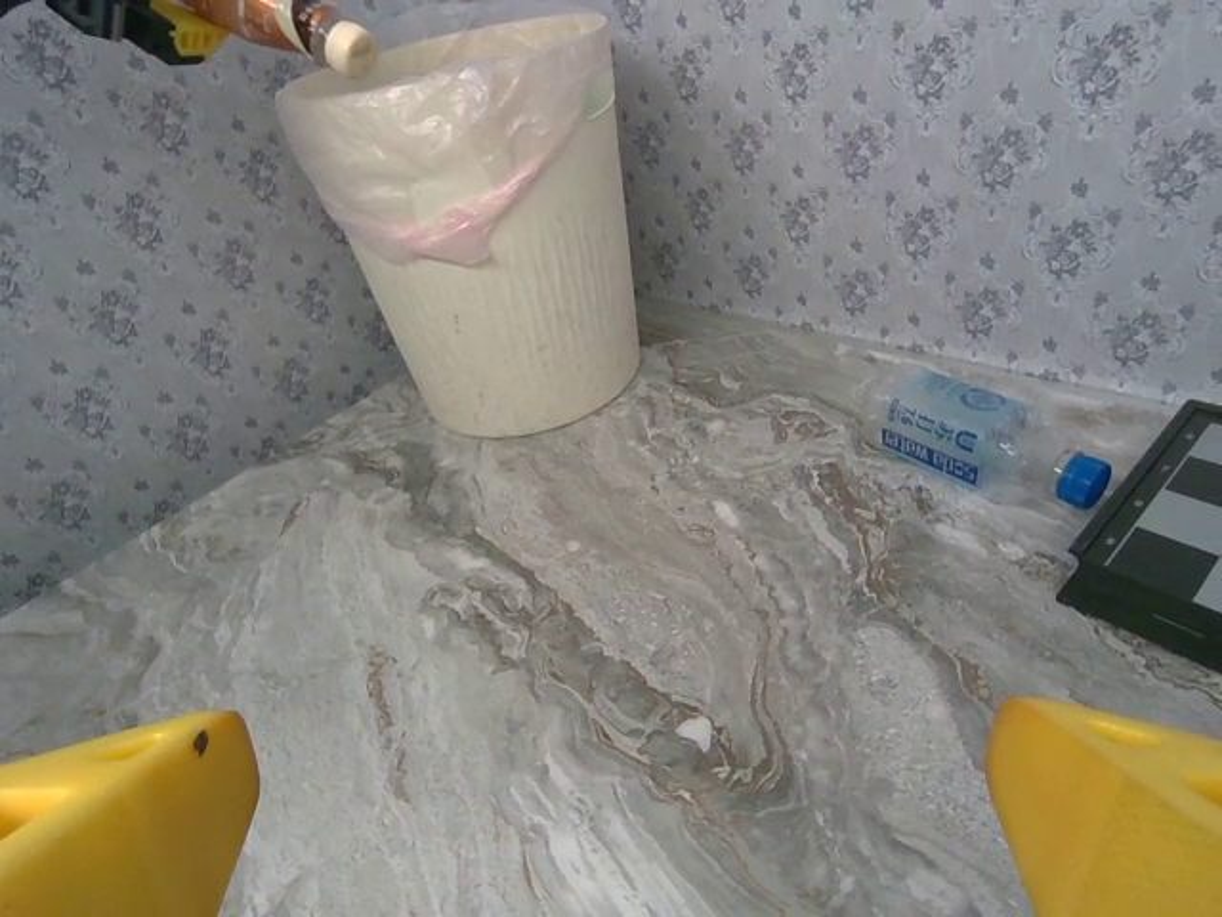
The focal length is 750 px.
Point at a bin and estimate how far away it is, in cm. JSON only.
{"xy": [464, 163], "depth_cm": 51.4}
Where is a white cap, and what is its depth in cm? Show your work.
Location: (350, 48)
Endpoints: (325, 49), (377, 49)
Apparent size = 377 − 325 = 52 px
Physical size ≈ 3.0 cm
Distance = focal length × physical size / apparent size = 750 × 3.0 / 52 = 43.3 cm
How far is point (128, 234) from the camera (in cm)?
63.8
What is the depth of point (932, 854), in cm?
33.8
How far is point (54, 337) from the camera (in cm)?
61.9
